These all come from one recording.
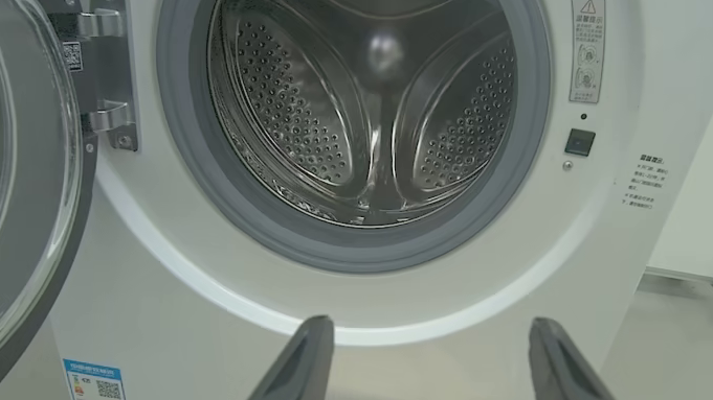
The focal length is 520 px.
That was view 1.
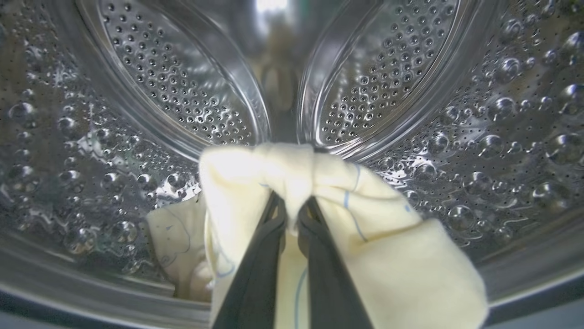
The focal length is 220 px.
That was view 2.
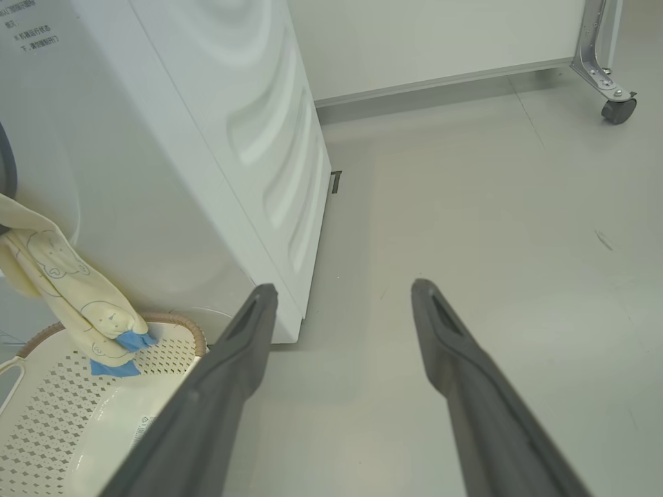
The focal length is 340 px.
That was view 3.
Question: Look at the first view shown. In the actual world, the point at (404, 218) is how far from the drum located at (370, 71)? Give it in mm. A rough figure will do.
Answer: 158

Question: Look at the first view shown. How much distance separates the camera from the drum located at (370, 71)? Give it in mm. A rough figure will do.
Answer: 555

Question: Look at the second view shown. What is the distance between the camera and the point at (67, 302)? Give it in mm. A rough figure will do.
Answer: 122

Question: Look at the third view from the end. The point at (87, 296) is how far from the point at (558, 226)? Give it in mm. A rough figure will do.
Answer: 475

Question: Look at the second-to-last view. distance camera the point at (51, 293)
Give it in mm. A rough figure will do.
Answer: 119

